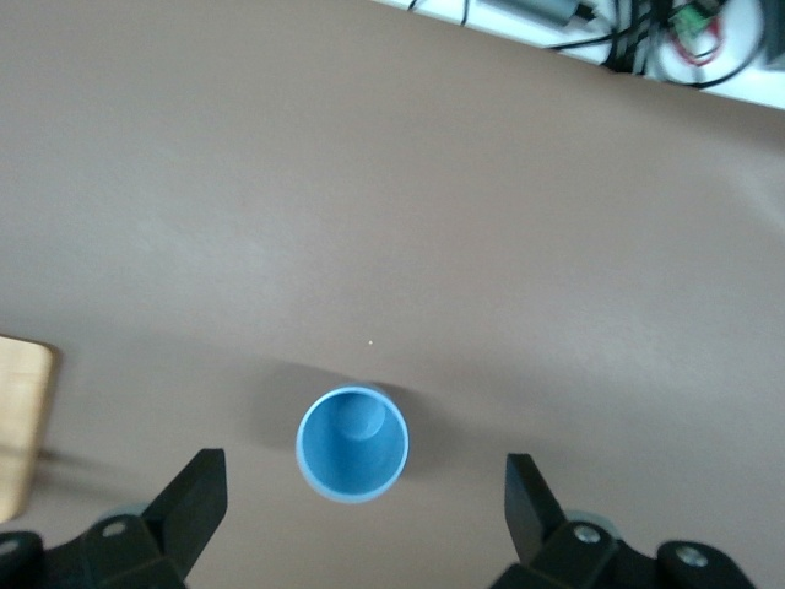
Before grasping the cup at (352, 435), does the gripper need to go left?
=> yes
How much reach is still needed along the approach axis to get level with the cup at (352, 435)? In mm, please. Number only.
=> 269
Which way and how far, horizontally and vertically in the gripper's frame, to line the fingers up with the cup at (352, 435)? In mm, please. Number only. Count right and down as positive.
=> (-31, 87)
